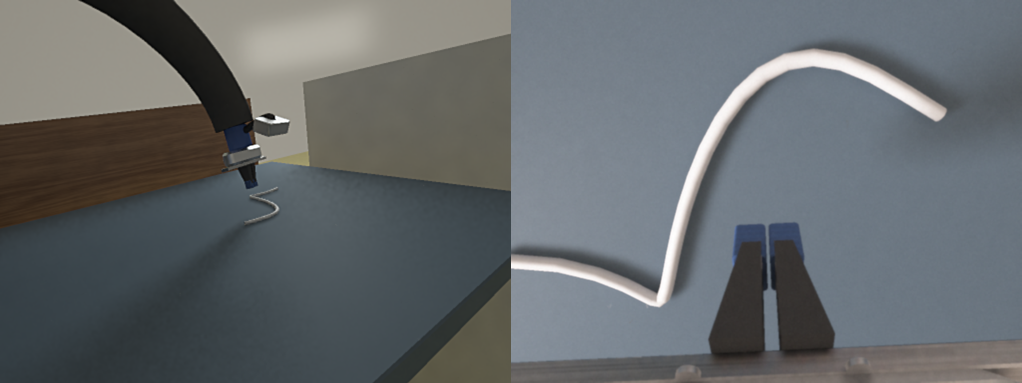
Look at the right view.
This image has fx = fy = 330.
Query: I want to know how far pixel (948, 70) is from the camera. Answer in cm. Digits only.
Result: 14.0
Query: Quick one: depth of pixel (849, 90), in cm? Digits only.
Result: 14.1
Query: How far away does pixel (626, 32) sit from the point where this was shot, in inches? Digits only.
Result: 5.1
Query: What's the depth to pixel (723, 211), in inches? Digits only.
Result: 6.2
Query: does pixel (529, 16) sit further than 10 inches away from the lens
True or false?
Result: False.
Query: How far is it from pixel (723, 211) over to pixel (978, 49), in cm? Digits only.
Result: 13.2
